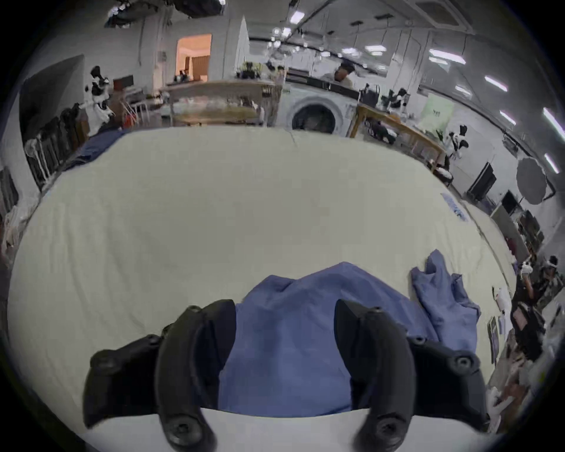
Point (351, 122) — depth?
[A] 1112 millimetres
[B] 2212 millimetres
[A] 1112 millimetres
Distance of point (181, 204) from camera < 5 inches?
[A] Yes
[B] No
[B] No
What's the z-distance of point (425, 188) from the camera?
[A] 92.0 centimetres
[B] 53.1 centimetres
[B] 53.1 centimetres
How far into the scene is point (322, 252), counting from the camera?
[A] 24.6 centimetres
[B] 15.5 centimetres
[A] 24.6 centimetres
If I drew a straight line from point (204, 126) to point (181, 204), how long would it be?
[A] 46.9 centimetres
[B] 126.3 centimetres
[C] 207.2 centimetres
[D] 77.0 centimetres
[A] 46.9 centimetres
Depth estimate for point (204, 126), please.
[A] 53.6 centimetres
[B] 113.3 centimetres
[A] 53.6 centimetres
